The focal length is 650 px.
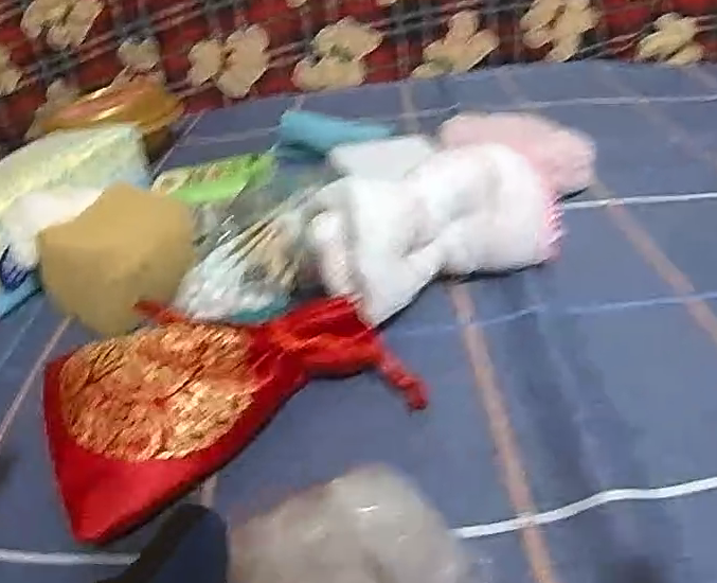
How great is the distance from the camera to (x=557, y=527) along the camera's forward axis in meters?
0.157

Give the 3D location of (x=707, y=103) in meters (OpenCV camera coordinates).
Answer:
(0.266, -0.153, 0.441)

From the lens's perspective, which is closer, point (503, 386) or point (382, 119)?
point (503, 386)

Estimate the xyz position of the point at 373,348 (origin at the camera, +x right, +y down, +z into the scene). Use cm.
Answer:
(0.5, 1.9, 21.6)

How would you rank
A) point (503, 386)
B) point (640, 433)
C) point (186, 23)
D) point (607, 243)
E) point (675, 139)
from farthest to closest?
point (186, 23) > point (675, 139) > point (607, 243) > point (503, 386) > point (640, 433)

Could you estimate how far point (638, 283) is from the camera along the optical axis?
0.246 metres

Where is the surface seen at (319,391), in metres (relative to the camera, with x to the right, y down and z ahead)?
(-0.014, 0.034, 0.219)

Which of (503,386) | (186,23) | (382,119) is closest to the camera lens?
(503,386)

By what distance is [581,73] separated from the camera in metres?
0.529

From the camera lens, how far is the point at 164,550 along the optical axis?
9.2 cm

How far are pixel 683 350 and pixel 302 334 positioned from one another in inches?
5.20

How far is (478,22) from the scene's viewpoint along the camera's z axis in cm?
54.4

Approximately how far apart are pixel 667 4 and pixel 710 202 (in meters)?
0.334

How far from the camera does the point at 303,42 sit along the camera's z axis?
554mm

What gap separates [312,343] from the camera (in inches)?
8.26

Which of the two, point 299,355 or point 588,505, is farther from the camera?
point 299,355

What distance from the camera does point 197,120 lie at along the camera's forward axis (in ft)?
1.776

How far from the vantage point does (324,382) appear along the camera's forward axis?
0.222 meters

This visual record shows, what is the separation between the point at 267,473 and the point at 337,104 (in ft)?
1.288

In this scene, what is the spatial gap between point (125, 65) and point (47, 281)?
335 millimetres

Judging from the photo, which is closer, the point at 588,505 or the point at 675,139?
the point at 588,505

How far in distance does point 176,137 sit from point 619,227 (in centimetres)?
35.7

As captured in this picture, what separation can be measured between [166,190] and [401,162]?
0.407 ft
